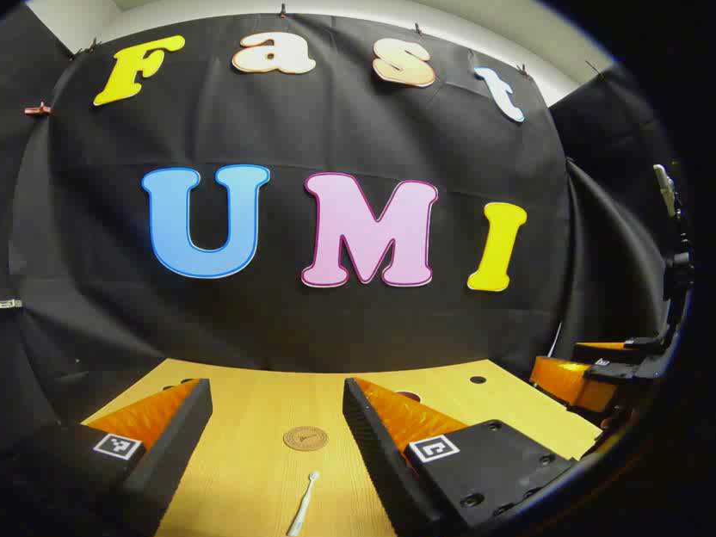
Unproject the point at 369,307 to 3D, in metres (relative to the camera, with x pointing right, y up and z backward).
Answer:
(0.034, -0.119, -0.740)

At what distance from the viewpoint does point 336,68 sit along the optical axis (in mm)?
625

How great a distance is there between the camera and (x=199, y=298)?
616 millimetres

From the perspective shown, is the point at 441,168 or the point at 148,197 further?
the point at 441,168

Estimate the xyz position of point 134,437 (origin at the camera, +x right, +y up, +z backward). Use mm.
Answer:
(-79, -80, -61)

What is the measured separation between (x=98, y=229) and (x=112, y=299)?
231 millimetres

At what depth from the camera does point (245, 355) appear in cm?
71.9

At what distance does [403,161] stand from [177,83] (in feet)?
2.362

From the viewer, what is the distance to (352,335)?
2.481 feet

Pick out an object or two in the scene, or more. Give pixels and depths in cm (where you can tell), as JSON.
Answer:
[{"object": "small round brown coaster", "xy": [305, 438], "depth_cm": 46.1}, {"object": "wooden desktop", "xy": [247, 478]}, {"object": "white toothbrush", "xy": [305, 503]}]

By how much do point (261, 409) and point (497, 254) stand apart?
832mm

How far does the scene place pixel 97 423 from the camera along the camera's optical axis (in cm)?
5.8

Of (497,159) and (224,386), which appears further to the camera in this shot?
(497,159)

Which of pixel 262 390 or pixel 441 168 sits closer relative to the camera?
pixel 262 390

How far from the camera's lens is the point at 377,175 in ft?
2.257

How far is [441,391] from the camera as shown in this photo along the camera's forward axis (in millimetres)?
707

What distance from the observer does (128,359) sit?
56.0cm

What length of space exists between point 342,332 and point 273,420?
12.94 inches
